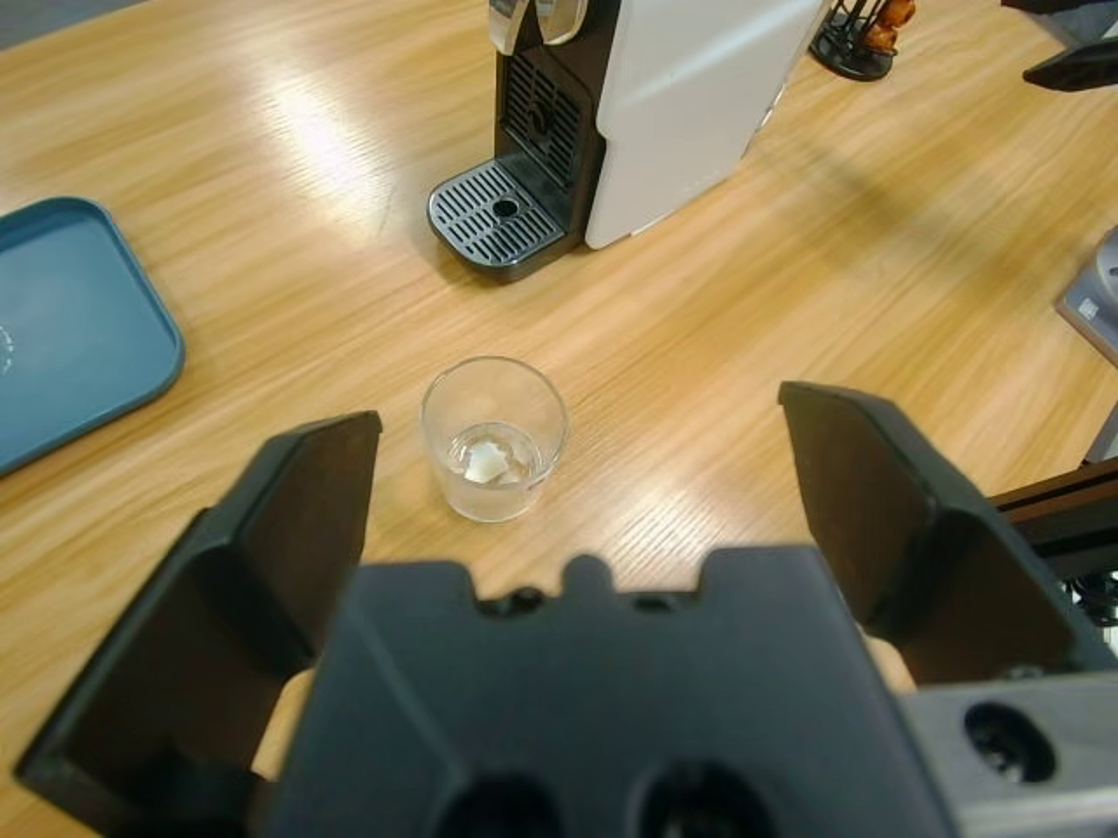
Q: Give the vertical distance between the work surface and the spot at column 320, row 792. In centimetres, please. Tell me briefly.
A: It's 26.3 cm up.
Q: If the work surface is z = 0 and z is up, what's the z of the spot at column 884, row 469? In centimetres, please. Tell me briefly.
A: It's 24.4 cm up.
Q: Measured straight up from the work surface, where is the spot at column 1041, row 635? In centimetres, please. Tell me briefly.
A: Its height is 26.0 cm.
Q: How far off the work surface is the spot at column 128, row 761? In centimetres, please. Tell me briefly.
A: Its height is 24.2 cm.
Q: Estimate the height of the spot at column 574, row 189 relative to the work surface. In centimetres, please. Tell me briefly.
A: Its height is 5.9 cm.
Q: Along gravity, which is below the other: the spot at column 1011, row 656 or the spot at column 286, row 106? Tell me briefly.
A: The spot at column 286, row 106 is lower.
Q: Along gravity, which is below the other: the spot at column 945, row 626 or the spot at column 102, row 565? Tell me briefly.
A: The spot at column 102, row 565 is lower.
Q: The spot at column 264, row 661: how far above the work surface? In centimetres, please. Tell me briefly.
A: Its height is 21.7 cm.
